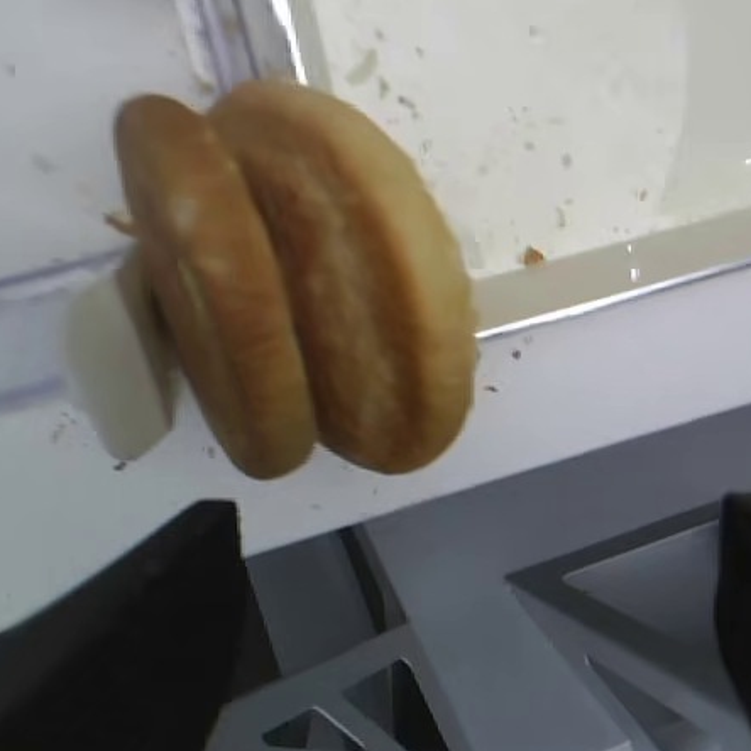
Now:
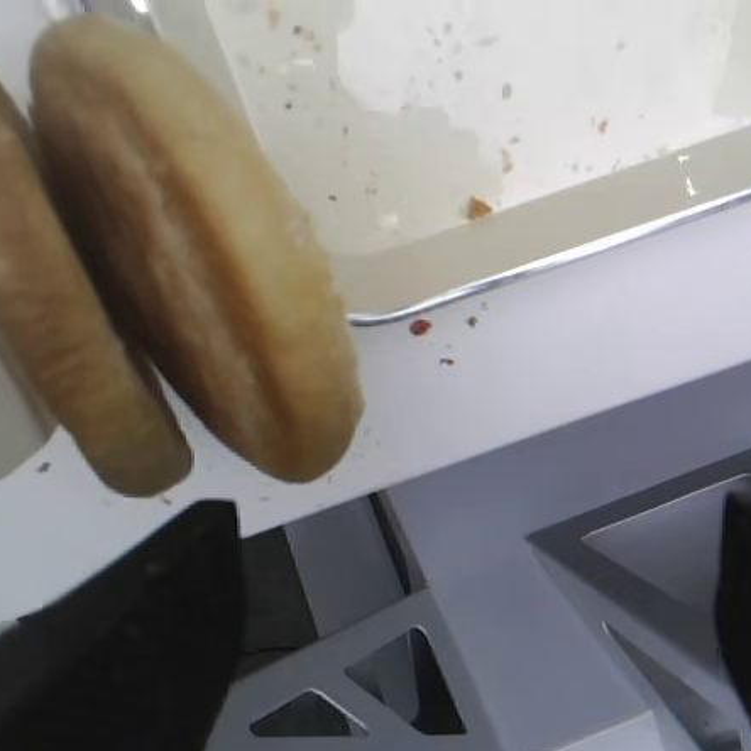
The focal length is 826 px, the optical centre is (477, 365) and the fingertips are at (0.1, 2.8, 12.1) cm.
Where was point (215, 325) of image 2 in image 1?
[365, 329]
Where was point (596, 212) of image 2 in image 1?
[636, 265]
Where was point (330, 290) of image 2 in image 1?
[470, 305]
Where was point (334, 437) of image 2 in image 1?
[453, 427]
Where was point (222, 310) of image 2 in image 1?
[378, 316]
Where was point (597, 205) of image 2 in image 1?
[637, 260]
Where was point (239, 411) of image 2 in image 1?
[363, 406]
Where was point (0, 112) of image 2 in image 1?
[226, 148]
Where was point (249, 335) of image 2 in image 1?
[401, 337]
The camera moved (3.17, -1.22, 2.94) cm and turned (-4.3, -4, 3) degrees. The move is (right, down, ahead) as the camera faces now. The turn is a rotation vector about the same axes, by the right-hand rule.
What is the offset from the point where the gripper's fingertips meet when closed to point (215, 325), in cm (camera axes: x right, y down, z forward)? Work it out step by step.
Match in image 1: (365, 329)
Lens distortion: small
With the camera's turn undone = (365, 329) rotated by (4.3, 4, -3) degrees = (419, 271)
Disparity in x = 419 - 215 = 204 px
Pixels from centre = 419 - 477 = -58 px
Depth = (focal length · move right - pixels from centre · move ahead) / disparity = (826 · 3.17 - (-58) · 2.94) / 204 = (2618.42 - (-170.52)) / 204 = 2788.94 / 204 = 13.7 cm
Right of the camera = (x - centre x) · depth / focal length = (215 - 477) · 13.7 / 826 = -4.3 cm
Down from the camera = (y - centre y) · depth / focal length = (325 - 365) · 13.7 / 826 = -0.7 cm
Offset = (right, down, depth) - fingertips = (-4.3, -0.7, 13.7) - (0.1, 2.8, 12.1) = (-4.4, -3.5, 1.6) cm
If I closed now, would that point be between the fingertips? no
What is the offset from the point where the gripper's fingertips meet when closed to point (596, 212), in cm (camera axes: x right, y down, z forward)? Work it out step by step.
Match in image 1: (636, 265)
Lens distortion: small
With the camera's turn undone = (636, 265) rotated by (4.3, 4, -3) degrees = (692, 189)
Disparity in x = 692 - 596 = 96 px
Pixels from centre = 692 - 477 = 215 px
Depth = (focal length · move right - pixels from centre · move ahead) / disparity = (826 · 3.17 - 215 · 2.94) / 96 = (2618.42 - 632.1) / 96 = 1986.32 / 96 = 20.7 cm
Right of the camera = (x - centre x) · depth / focal length = (596 - 477) · 20.7 / 826 = 3.0 cm
Down from the camera = (y - centre y) · depth / focal length = (212 - 365) · 20.7 / 826 = -3.8 cm
Offset = (right, down, depth) - fingertips = (3.0, -3.8, 20.7) - (0.1, 2.8, 12.1) = (2.9, -6.6, 8.6) cm
If I closed now, would that point be between the fingertips? no
